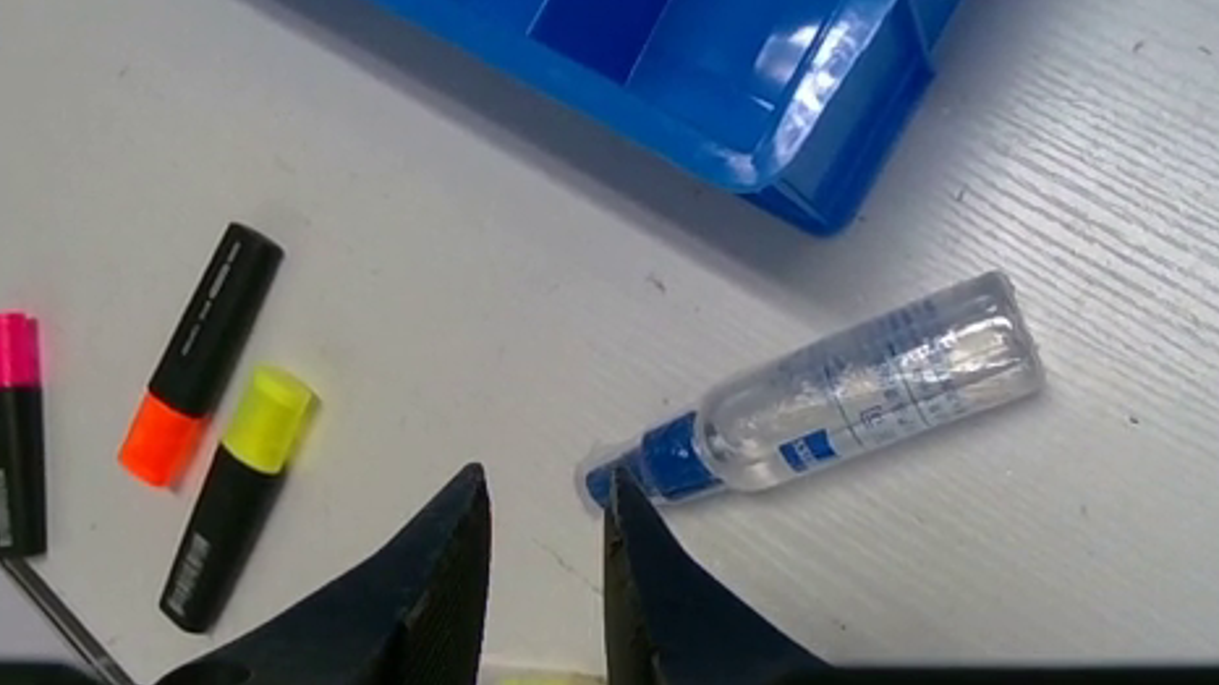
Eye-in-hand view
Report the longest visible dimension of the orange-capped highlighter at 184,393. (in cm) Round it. 11 cm
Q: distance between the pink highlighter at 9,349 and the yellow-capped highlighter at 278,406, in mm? 154 mm
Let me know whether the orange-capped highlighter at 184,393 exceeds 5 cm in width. no
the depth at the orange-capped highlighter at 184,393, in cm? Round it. 39 cm
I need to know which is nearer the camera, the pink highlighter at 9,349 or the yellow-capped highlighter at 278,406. the yellow-capped highlighter
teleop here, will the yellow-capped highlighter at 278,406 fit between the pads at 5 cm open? yes
